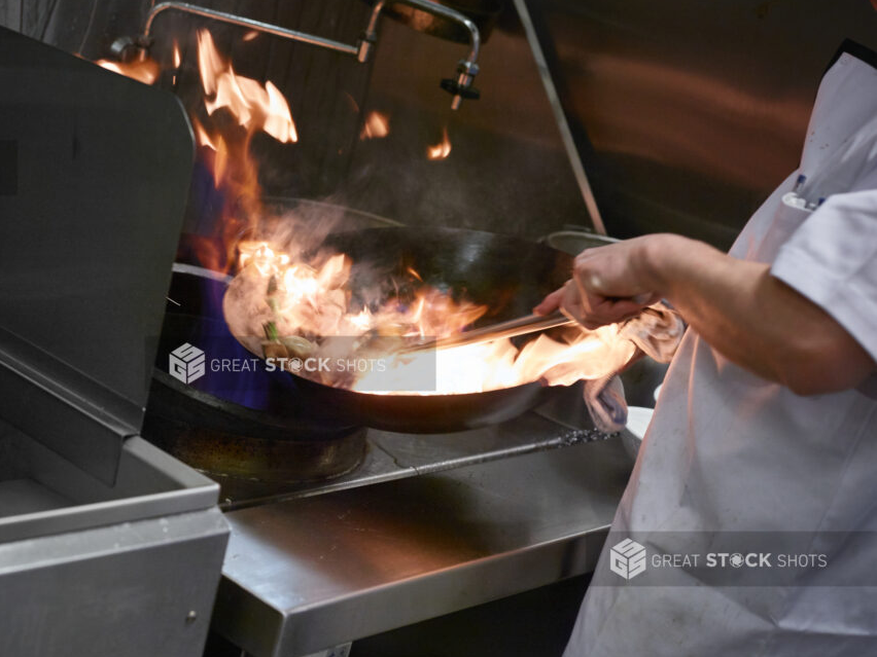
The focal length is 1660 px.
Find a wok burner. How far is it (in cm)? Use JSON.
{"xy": [239, 406], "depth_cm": 164.0}
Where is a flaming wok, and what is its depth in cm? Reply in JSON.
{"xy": [386, 282], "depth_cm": 198.0}
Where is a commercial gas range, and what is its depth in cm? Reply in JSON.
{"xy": [397, 618], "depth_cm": 158.2}
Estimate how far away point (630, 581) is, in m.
1.578
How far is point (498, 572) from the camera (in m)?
1.657
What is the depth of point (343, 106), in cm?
243.8
